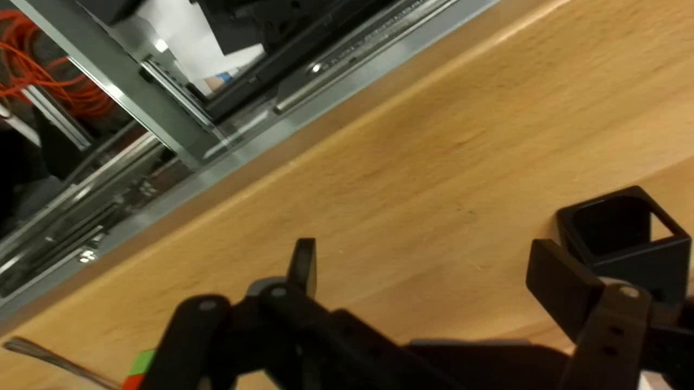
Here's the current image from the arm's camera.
farthest of point (606, 172) and point (475, 31) = Point (606, 172).
range to the brighter tabletop at (407, 179) = 21.8 cm.
point (264, 184) distance to camera = 22.0 cm.
point (674, 86)/point (385, 306) farther from lens = Point (385, 306).
sensor-to-point (180, 270) distance = 25.9 cm.
point (240, 38) z-depth = 39.7 cm.
